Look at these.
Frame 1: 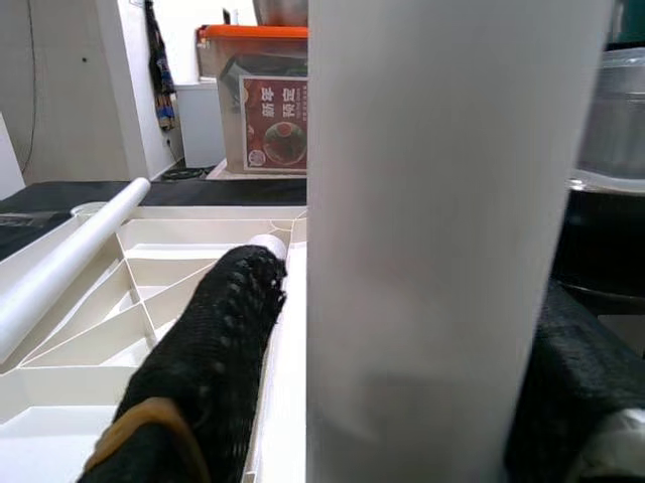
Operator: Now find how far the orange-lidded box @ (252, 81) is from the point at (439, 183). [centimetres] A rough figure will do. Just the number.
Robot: 84
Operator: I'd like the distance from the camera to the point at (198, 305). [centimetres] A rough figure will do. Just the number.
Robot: 7
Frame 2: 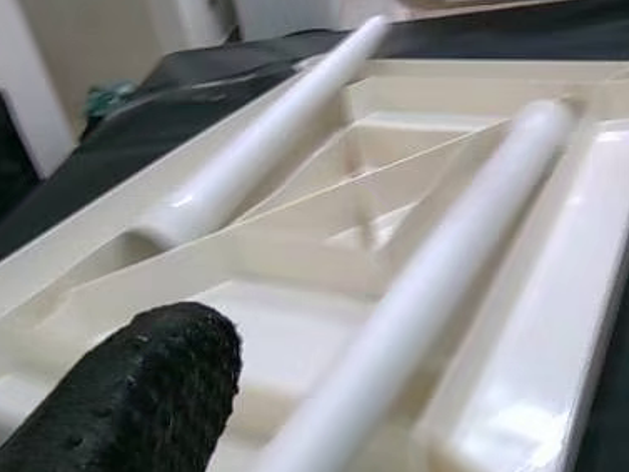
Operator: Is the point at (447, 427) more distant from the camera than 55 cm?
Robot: No
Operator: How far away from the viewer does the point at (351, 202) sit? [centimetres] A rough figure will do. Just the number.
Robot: 43
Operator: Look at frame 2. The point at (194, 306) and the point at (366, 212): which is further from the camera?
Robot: point at (366, 212)
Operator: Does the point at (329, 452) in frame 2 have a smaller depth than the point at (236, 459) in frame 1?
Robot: No
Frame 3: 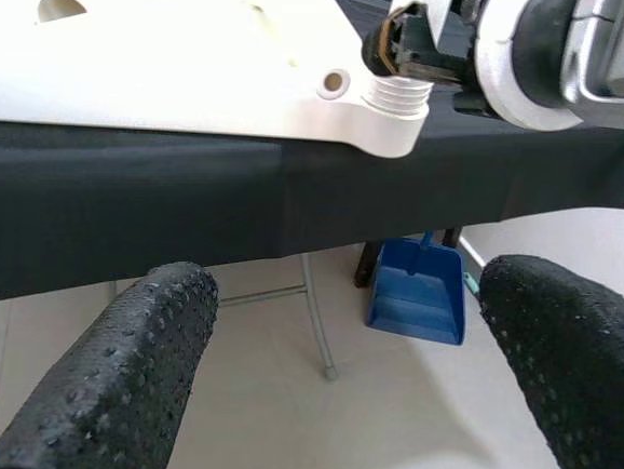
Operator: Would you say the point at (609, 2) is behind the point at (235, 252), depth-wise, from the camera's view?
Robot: No
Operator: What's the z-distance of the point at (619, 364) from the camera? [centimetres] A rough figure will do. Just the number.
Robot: 6
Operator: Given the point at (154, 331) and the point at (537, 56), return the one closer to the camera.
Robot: point at (154, 331)
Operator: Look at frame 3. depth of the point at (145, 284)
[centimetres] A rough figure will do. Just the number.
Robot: 8
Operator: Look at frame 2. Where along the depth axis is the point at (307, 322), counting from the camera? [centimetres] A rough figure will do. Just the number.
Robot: 36
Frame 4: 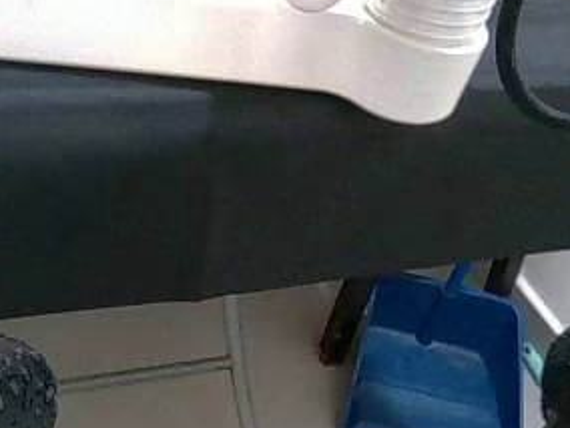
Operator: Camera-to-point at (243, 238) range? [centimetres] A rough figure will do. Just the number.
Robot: 37
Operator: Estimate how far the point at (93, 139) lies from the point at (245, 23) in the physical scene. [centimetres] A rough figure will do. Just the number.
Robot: 7
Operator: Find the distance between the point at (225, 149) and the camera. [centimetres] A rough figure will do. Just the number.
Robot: 35
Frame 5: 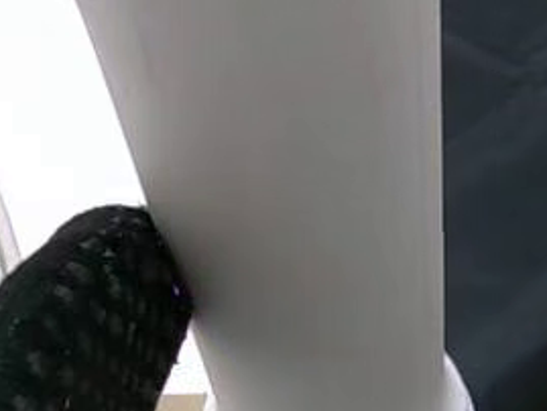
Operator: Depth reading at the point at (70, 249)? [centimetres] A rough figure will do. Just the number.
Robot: 8
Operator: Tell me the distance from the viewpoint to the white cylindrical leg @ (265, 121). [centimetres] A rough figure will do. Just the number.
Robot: 7
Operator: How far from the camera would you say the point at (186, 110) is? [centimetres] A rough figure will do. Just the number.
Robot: 7
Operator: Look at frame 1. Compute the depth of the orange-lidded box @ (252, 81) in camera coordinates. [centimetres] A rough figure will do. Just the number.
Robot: 82
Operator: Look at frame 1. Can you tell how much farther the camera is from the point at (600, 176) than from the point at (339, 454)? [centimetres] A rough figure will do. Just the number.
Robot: 44
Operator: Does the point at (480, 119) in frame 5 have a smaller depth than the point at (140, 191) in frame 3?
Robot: Yes
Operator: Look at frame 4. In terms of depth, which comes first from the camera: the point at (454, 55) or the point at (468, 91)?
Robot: point at (454, 55)
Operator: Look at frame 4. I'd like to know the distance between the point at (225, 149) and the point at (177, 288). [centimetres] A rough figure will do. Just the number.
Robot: 7
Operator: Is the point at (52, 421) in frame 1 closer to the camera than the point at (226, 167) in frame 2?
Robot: Yes
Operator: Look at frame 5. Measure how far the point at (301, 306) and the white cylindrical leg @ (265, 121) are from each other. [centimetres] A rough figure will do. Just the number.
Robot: 3
